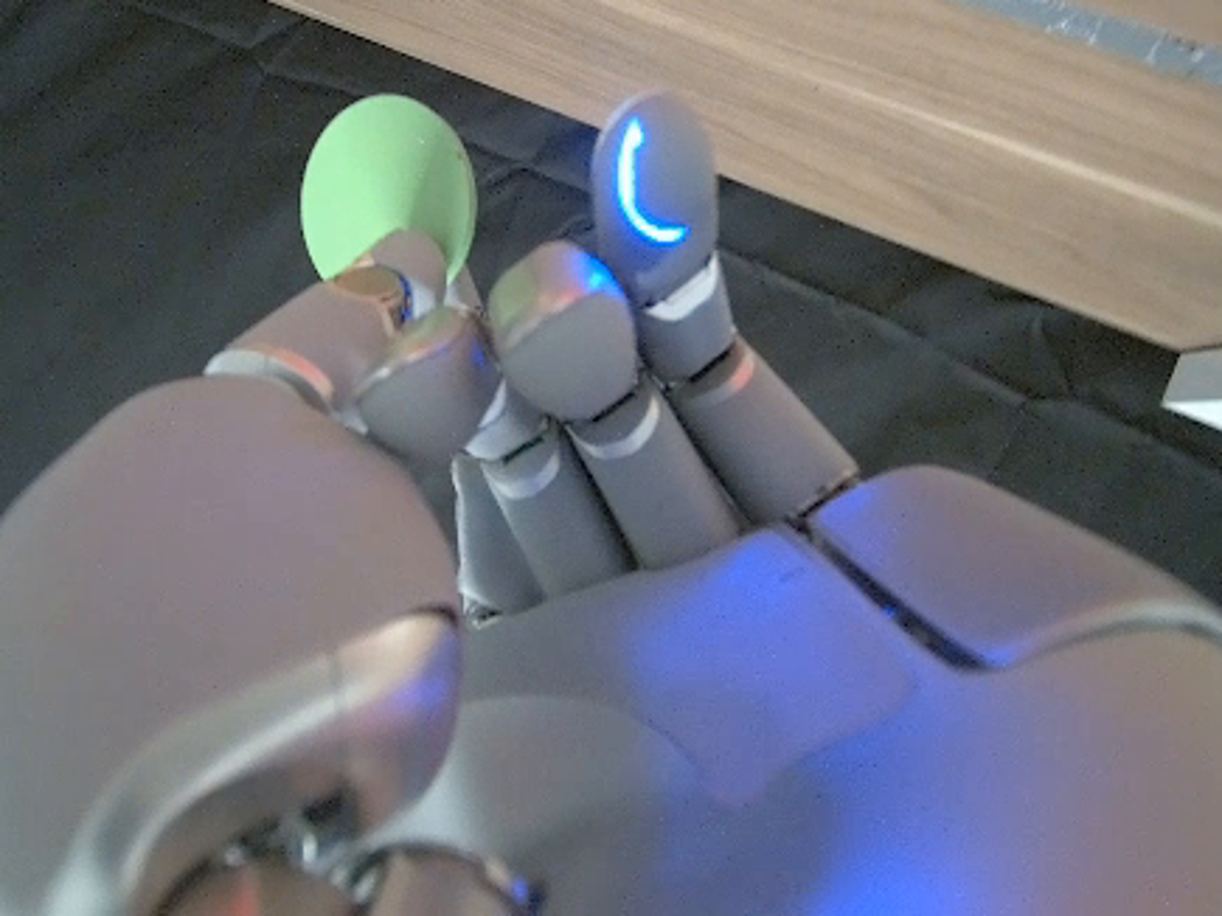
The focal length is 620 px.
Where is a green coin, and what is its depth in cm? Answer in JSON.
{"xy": [389, 186], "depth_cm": 12.8}
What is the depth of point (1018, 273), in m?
0.538
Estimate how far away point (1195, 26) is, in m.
0.281
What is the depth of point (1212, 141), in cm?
33.2
